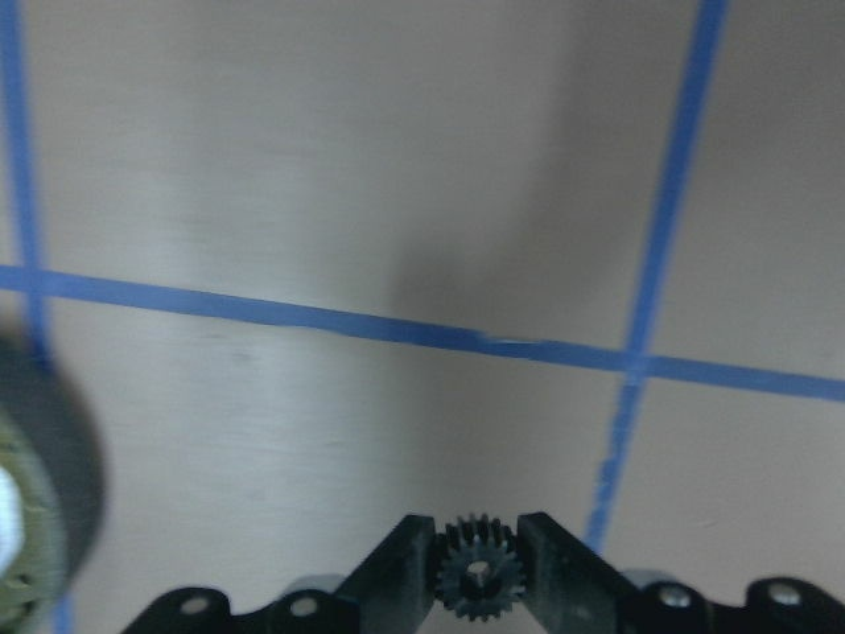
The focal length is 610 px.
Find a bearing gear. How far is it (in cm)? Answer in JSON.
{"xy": [479, 577], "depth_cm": 13.9}
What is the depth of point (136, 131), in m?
0.220
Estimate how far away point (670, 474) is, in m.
0.271
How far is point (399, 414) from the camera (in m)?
0.259
